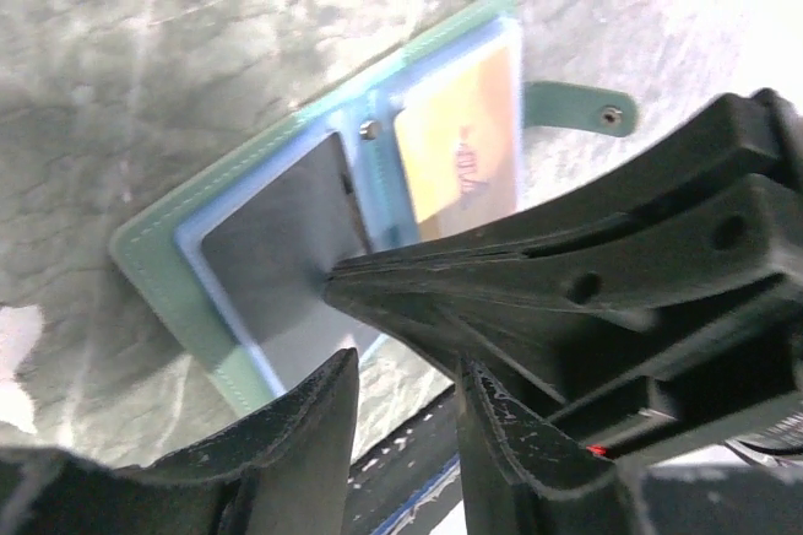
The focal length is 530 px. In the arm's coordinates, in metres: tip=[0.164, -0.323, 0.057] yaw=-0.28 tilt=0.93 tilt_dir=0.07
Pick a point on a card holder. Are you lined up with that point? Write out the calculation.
Card holder: at (369, 177)
Going straight down, the gripper lands at: (297, 299)
Gap right in the picture ≈ 0.031 m
Gap up in the picture ≈ 0.034 m
Picture right, in the arm's axes = (cos(yaw), sin(yaw)) = (cos(-0.28), sin(-0.28)) = (0.961, -0.276)
Picture up, in the arm's axes = (-sin(yaw), cos(yaw)) = (0.276, 0.961)
Move = gap right × picture right + gap up × picture up = 0.031 × (0.961, -0.276) + 0.034 × (0.276, 0.961) = (0.039, 0.024) m
Goal = tip + move = (0.164, -0.323) + (0.039, 0.024) = (0.203, -0.299) m
Distance to move = √(0.039² + 0.024²) = 0.046 m
Lined up (within 0.02 m)? 0.046 ≥ 0.02, so no
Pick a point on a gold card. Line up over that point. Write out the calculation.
Gold card: at (456, 123)
Going straight down, the gripper lands at: (297, 299)
Gap right in the picture ≈ 0.061 m
Gap up in the picture ≈ 0.047 m
Picture right, in the arm's axes = (cos(yaw), sin(yaw)) = (cos(-0.28), sin(-0.28)) = (0.961, -0.276)
Picture up, in the arm's axes = (-sin(yaw), cos(yaw)) = (0.276, 0.961)
Move = gap right × picture right + gap up × picture up = 0.061 × (0.961, -0.276) + 0.047 × (0.276, 0.961) = (0.072, 0.028) m
Goal = tip + move = (0.164, -0.323) + (0.072, 0.028) = (0.236, -0.295) m
Distance to move = √(0.072² + 0.028²) = 0.077 m
Lined up before the move (within 0.02 m)? 0.077 ≥ 0.02, so no
